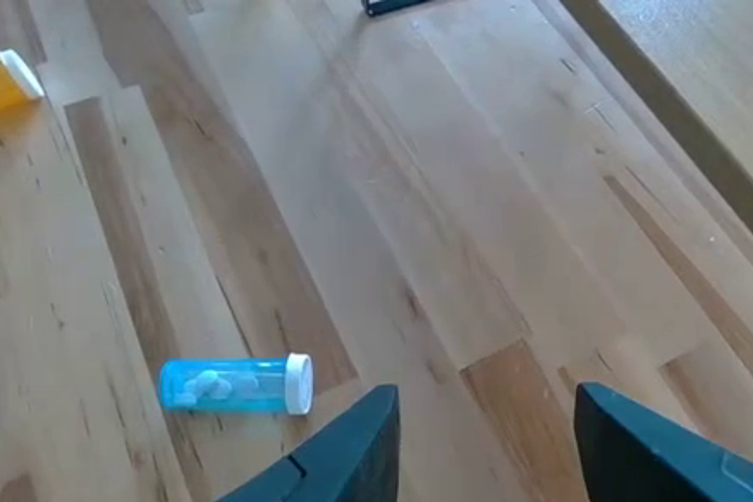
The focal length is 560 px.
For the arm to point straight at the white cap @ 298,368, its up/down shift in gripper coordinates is 2 inches down.
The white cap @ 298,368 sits 6 inches from the gripper's fingertips.
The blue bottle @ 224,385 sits 7 inches from the gripper's fingertips.
